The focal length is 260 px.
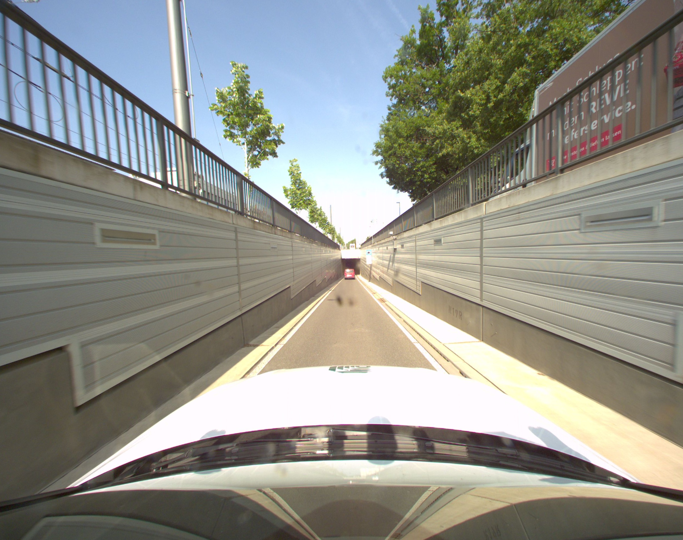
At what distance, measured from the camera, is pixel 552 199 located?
3.26m

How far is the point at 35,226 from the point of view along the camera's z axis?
181 centimetres

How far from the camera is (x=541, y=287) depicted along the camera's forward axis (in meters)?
3.53

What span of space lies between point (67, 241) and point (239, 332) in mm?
3294

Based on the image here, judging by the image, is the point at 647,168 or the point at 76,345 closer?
the point at 76,345

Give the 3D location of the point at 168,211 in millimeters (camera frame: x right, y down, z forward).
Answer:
(-2265, -720, 3253)

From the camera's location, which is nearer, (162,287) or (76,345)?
(76,345)

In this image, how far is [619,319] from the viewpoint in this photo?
2506 mm

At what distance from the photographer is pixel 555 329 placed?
3297mm

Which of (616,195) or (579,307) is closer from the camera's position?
(616,195)

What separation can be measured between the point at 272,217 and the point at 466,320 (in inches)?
251

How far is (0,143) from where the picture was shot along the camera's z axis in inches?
66.5

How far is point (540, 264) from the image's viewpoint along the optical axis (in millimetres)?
3527

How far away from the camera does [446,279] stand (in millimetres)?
6934

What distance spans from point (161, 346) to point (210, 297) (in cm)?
118

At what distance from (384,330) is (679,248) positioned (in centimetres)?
518

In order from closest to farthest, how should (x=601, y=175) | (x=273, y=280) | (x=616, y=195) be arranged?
(x=616, y=195) → (x=601, y=175) → (x=273, y=280)

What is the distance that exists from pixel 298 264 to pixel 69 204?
905cm

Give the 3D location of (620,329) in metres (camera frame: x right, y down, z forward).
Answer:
(2.69, 0.59, 2.50)

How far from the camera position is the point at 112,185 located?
2.49 metres

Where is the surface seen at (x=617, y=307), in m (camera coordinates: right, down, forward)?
(2.70, 0.39, 2.54)

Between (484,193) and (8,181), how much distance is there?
20.6ft

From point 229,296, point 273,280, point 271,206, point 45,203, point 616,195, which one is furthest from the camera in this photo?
point 271,206
